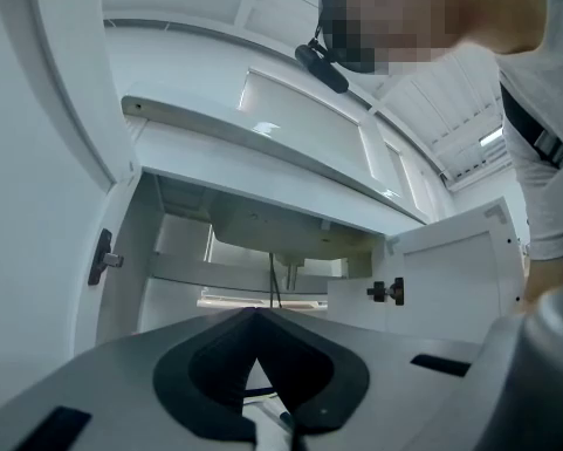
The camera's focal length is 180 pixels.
Question: Relative to the camera, is the spot at pixel <340, 104> nearer than the spot at pixel <289, 241>?
Answer: Nope.

Question: Find the depth of the spot at pixel <409, 204>. Measure in metres.
Answer: About 0.541m.

Question: Find the distance between the spot at pixel <409, 204> and the spot at pixel <279, 68>. Measure in metres.
Answer: About 1.851m.

Question: The spot at pixel <279, 68> and the spot at pixel <265, 193>: which is further from the camera?
Answer: The spot at pixel <279, 68>.

